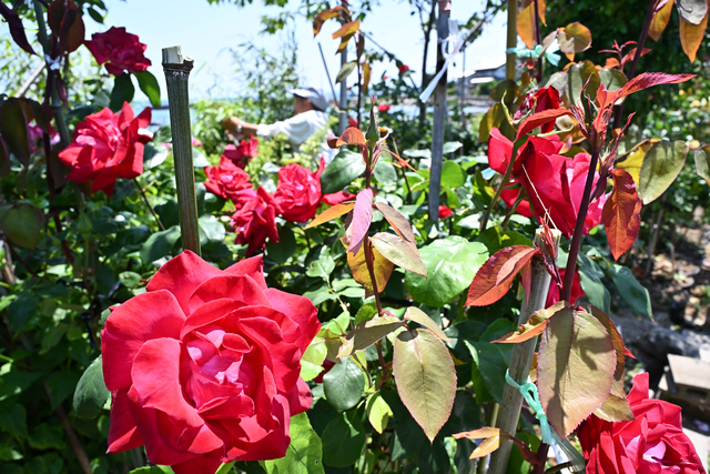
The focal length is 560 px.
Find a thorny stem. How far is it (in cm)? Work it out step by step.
Position in the image: (579, 229)
Edges: (565, 300), (596, 148)
Size in pixels = sqrt((596 - 565)**2 + (300 - 148)**2) = 155 px
Real size ~ 9.3 cm
Depth = focal length * real size / size in pixels = 560 * 9.3 / 155 = 33.6 cm
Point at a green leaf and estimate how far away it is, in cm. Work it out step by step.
Position in the image: (574, 369)
Edges: (566, 436), (580, 311)
Size in pixels = sqrt((580 - 566)**2 + (436 - 311)**2) = 126 px
Real size ~ 6.5 cm
Depth = focal length * real size / size in pixels = 560 * 6.5 / 126 = 28.9 cm
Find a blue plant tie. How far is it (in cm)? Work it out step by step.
Position in the image: (536, 407)
Edges: (507, 371), (556, 443)
Size in pixels = sqrt((556 - 507)**2 + (443 - 371)**2) = 87 px
Real size ~ 5.7 cm
Depth = focal length * real size / size in pixels = 560 * 5.7 / 87 = 36.7 cm
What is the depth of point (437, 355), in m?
0.328
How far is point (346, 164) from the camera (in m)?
0.531
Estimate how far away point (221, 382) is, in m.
0.299
